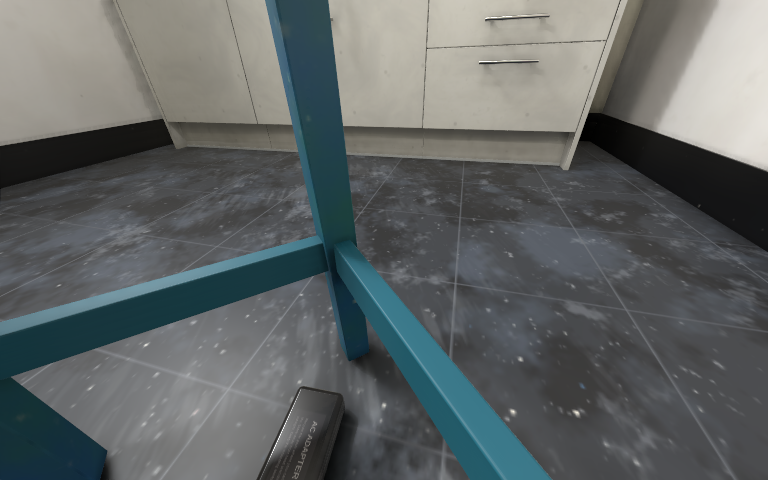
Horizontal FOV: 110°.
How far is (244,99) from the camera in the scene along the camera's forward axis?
1.341 metres

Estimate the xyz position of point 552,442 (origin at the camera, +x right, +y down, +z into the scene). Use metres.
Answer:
(0.199, 0.239, 0.317)

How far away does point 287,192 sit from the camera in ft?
3.260

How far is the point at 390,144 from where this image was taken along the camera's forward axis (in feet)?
4.375

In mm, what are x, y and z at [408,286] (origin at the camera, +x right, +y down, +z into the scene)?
(50, 95, 550)

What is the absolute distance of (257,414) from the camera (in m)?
0.351

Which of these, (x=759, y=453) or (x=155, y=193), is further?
(x=155, y=193)

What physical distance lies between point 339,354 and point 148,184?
1.193 meters

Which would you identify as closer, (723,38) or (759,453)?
(759,453)

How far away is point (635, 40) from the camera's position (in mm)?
1245

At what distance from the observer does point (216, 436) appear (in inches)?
13.01

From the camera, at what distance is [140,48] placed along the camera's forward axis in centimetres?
134.4

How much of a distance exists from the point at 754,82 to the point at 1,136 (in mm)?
2549

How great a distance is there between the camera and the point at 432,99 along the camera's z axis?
1.125 m

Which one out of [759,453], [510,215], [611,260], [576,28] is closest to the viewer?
[759,453]

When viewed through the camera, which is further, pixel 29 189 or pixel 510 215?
pixel 29 189

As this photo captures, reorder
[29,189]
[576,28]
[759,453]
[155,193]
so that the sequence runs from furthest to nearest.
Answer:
1. [29,189]
2. [155,193]
3. [576,28]
4. [759,453]

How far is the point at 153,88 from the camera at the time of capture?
1.446 metres

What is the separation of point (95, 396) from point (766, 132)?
1455mm

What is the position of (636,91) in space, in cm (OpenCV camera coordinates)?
(111.7, -65.7, 119.0)

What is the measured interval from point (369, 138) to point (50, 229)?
3.826ft

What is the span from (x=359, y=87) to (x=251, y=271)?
1146mm

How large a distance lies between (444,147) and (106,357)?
128.0 centimetres
